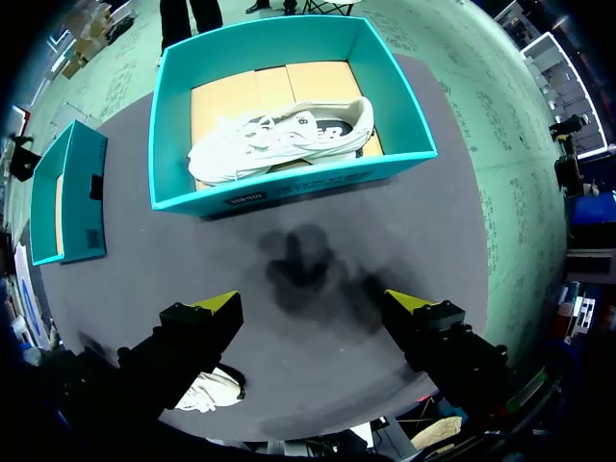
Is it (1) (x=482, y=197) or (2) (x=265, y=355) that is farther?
(1) (x=482, y=197)

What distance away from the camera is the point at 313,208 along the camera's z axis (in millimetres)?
345

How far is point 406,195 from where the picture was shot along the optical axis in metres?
0.367

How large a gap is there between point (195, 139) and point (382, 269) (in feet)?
1.399

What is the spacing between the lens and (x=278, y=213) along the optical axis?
0.338 meters

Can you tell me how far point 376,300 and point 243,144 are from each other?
1.135 ft

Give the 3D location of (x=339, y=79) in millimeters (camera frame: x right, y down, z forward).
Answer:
(57, -301, 353)

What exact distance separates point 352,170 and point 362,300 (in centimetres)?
23.9

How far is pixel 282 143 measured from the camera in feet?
0.784

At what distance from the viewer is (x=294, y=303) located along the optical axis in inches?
13.18

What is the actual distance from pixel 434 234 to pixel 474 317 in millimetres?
308

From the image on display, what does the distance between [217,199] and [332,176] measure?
0.471 feet

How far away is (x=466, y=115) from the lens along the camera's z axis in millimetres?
1348

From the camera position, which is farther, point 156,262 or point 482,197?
point 482,197

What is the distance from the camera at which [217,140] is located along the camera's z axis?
0.255m

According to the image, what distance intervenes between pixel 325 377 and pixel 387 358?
0.139 metres

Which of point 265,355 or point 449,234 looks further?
point 449,234

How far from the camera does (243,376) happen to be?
314mm

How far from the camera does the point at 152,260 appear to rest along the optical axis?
1.001ft

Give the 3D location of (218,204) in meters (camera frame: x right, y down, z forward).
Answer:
(-0.127, -0.023, 0.254)

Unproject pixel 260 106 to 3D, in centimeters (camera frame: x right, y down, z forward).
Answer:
(-9.8, -21.8, 33.3)

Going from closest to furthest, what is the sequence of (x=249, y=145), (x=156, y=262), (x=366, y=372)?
1. (x=249, y=145)
2. (x=156, y=262)
3. (x=366, y=372)

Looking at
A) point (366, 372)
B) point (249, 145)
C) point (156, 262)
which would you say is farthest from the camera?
point (366, 372)
